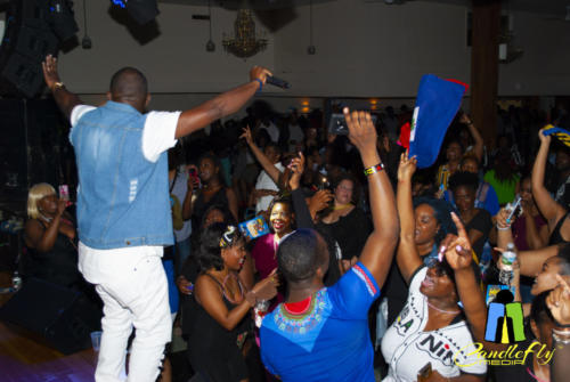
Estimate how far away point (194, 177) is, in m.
5.894
